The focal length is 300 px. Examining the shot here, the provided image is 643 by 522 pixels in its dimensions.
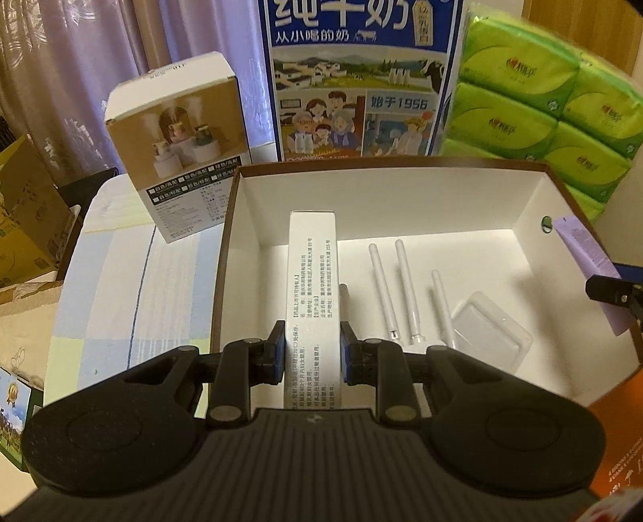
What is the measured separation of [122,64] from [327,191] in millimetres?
1231

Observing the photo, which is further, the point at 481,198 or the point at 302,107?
the point at 302,107

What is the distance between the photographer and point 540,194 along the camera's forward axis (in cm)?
28.0

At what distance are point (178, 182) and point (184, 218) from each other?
0.179 ft

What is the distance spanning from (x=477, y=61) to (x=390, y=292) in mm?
274

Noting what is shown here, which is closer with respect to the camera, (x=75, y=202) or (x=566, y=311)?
(x=566, y=311)

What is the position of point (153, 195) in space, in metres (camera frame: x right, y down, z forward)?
(-0.177, -0.066, 0.290)

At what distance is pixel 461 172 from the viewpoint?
266mm

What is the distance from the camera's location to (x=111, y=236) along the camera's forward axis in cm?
36.2

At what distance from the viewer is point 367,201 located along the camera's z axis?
0.295 meters

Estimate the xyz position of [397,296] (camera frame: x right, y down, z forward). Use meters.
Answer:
(0.087, 0.043, 0.305)

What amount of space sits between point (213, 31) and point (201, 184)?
0.992 metres

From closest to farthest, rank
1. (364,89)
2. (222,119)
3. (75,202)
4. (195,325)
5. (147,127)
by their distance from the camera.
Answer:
(147,127) → (222,119) → (195,325) → (364,89) → (75,202)

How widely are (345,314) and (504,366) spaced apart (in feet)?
0.590

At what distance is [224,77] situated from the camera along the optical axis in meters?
0.236

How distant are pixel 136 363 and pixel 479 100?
47.7 cm

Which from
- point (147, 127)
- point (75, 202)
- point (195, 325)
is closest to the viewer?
point (147, 127)

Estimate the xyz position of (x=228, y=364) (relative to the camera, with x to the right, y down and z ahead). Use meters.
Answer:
(-0.027, 0.034, 0.086)

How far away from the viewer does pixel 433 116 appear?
1.149 feet

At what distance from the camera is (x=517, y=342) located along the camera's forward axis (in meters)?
0.260

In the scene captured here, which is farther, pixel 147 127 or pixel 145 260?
pixel 145 260

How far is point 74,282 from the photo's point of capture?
31.7cm

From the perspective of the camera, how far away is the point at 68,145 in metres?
1.054
